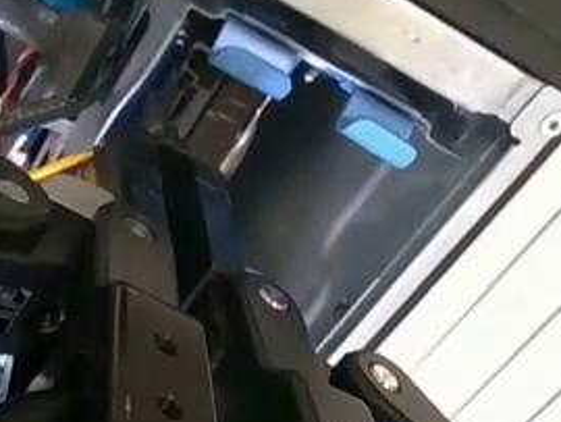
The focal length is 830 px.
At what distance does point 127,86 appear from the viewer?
0.173 metres

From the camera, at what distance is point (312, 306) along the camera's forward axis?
0.217 meters

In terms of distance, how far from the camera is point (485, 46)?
0.512 ft

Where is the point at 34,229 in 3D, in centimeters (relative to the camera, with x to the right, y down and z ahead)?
(-3.3, 0.3, 10.9)

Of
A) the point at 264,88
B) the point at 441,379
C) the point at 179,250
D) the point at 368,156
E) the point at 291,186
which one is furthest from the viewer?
the point at 441,379

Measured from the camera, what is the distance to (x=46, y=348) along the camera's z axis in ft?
0.358

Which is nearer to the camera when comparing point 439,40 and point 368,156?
point 439,40

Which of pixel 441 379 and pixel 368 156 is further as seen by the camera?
pixel 441 379

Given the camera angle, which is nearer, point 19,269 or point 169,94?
point 19,269

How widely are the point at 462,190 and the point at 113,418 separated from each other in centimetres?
11.8

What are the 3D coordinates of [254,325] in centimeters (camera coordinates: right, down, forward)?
(-0.4, 1.6, 11.7)

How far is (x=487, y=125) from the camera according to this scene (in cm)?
17.6

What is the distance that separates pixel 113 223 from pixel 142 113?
56 mm

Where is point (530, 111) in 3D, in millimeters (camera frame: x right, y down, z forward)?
(46, -19, 165)

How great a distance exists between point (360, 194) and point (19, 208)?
125 mm

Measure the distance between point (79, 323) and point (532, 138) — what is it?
102 mm

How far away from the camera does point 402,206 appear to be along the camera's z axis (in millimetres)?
199

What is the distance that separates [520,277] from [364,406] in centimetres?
31.4

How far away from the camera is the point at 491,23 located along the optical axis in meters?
0.154

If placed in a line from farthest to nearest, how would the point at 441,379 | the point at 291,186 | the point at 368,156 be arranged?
the point at 441,379 > the point at 291,186 > the point at 368,156

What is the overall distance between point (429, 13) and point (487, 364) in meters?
0.312

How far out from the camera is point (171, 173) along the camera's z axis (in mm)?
152

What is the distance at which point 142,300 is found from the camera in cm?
10.0
